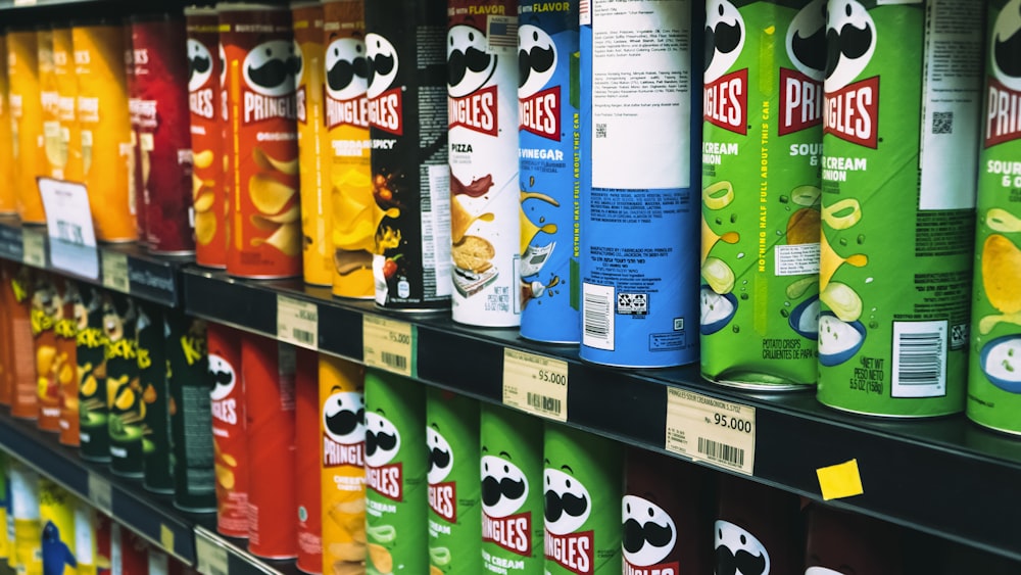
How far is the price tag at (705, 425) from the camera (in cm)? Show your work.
Edges: (666, 419), (755, 442)
Physical size ≈ 7.8 cm
Apparent size = √((755 - 666)² + (442 - 419)²) = 92 px
Focal length ≈ 1030 px
Distance from the camera = focal length · physical size / apparent size = 1030 · 7.8 / 92 = 87.3 cm
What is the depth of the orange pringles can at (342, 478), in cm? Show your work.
Edges: (340, 359), (343, 574)
Physical size ≈ 29.6 cm
Apparent size = √((343 - 340)² + (574 - 359)²) = 215 px
Distance from the camera = focal length · physical size / apparent size = 1030 · 29.6 / 215 = 141.8 cm
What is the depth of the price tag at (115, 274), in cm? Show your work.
Edges: (114, 251), (117, 290)
Physical size ≈ 6.9 cm
Apparent size = √((117 - 114)² + (290 - 251)²) = 39 px
Distance from the camera = focal length · physical size / apparent size = 1030 · 6.9 / 39 = 182.2 cm
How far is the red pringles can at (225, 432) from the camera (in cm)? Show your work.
Edges: (222, 326), (234, 537)
Physical size ≈ 33.7 cm
Apparent size = √((234 - 222)² + (537 - 326)²) = 211 px
Distance from the camera = focal length · physical size / apparent size = 1030 · 33.7 / 211 = 164.5 cm
